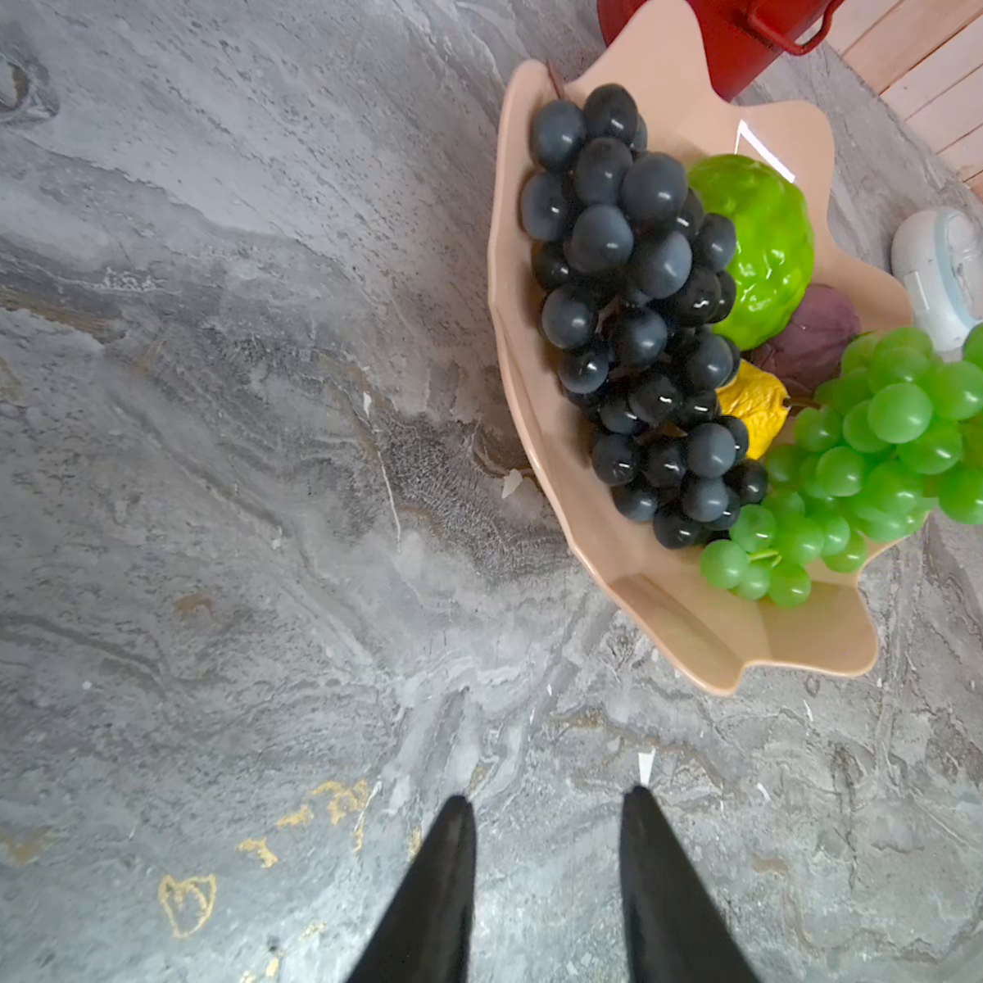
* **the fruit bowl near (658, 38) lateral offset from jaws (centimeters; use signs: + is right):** +4.6
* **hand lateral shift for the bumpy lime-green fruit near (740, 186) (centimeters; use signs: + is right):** +7.8
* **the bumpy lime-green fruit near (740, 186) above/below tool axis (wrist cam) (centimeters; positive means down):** -9.6
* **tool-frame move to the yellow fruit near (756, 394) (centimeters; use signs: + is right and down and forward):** [+9.0, -2.4, +16.3]
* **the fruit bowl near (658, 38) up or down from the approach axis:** up
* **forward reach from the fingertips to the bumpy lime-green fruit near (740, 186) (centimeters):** 18.0
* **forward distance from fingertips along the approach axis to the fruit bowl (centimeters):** 20.1
